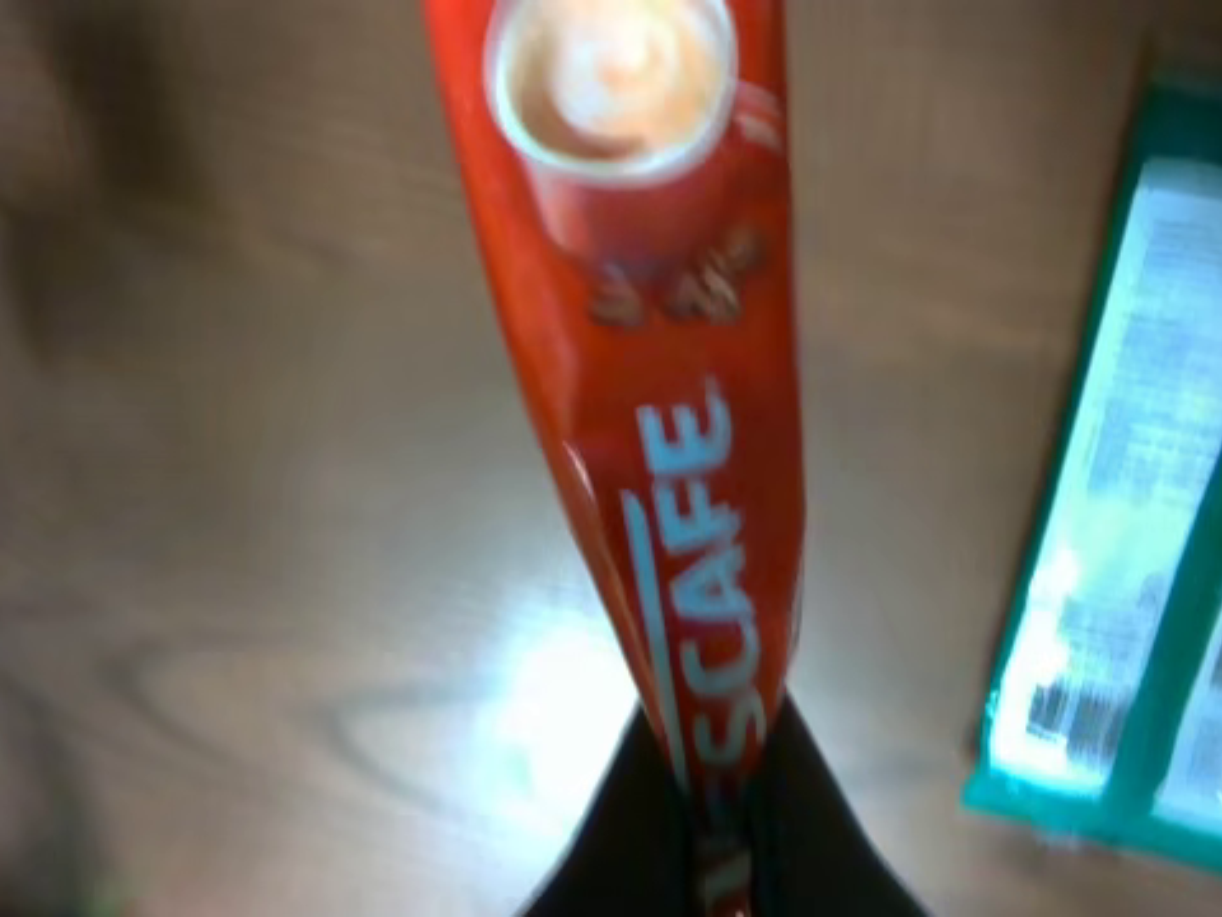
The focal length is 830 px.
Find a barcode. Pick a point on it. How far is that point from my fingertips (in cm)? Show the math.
Where the fingertips would meet: at (695, 758), depth ~ 9.5 cm
Barcode: at (1075, 711), depth ~ 33.0 cm
Ahead = object depth - fingertip depth = 33.0 - 9.5 = 23.5 cm
Right of the fingertips ~ 15.2 cm
Down from the fingertips ~ 6.8 cm
Straight-line distance = sqrt(ahead**2 + right**2 + down**2) = sqrt(23.5**2 + 15.2**2 + 6.8**2) = 28.8 cm
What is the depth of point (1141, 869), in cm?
36.4
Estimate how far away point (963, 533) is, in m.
0.36
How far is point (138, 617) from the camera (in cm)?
41.1
